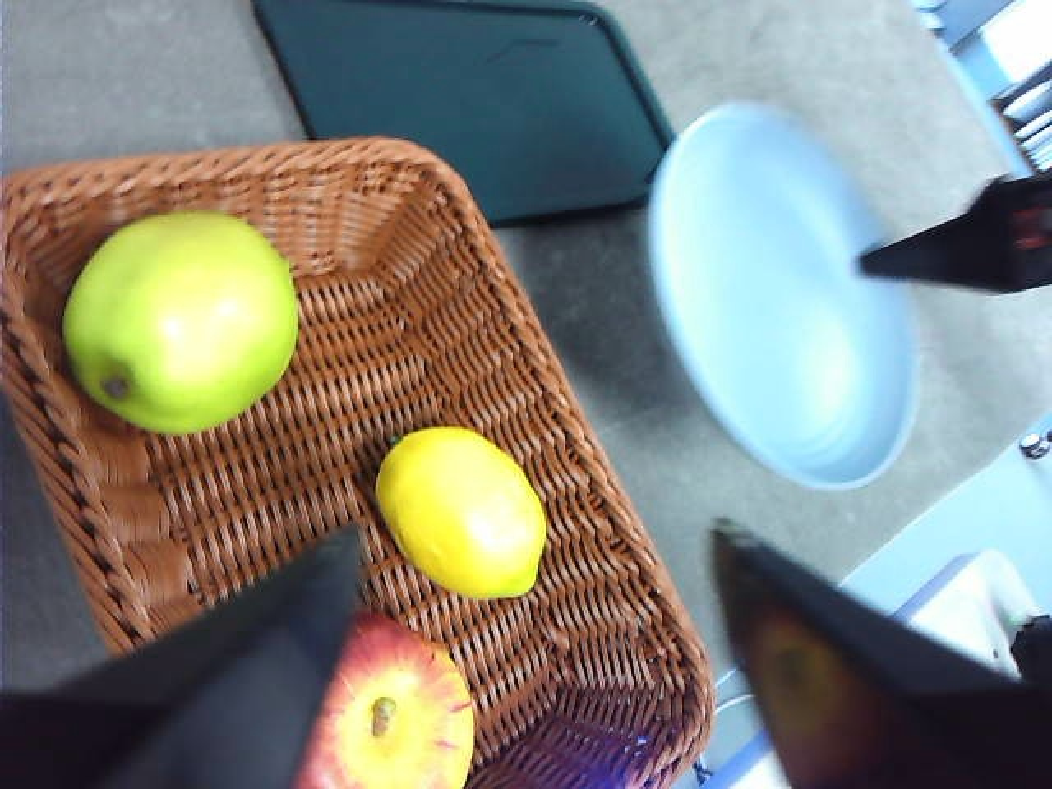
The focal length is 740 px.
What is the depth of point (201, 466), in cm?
29.3
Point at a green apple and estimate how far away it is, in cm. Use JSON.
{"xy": [181, 321], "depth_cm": 24.3}
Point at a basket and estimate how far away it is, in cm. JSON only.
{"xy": [543, 429], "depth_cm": 33.2}
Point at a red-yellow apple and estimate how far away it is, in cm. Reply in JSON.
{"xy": [387, 717], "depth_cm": 22.8}
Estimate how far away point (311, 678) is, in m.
0.106
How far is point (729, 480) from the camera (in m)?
0.450
